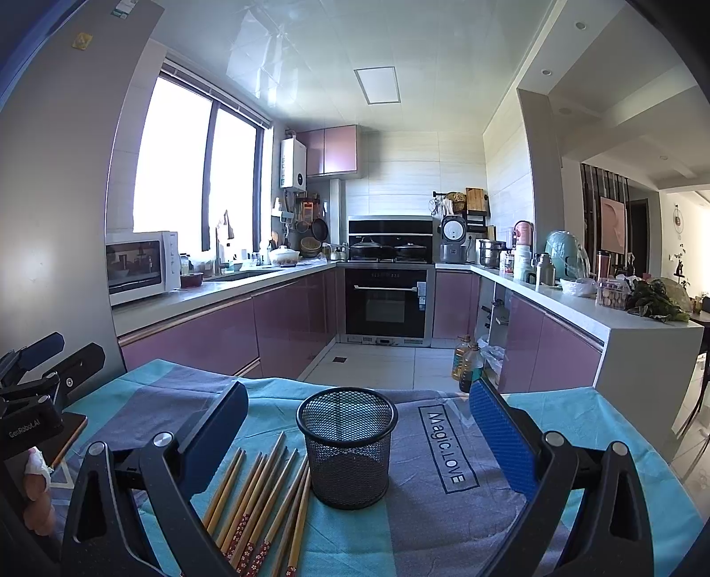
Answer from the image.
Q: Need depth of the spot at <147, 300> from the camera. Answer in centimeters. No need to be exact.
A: 80 cm
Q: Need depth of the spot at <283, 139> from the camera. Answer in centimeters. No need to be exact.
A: 242 cm
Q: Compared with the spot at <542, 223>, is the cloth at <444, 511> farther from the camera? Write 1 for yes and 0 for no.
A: 0
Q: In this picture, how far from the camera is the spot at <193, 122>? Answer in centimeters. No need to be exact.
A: 134 cm
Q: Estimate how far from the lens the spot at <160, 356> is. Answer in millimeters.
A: 683 mm
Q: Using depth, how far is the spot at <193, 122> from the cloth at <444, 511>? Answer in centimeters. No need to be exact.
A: 226 cm
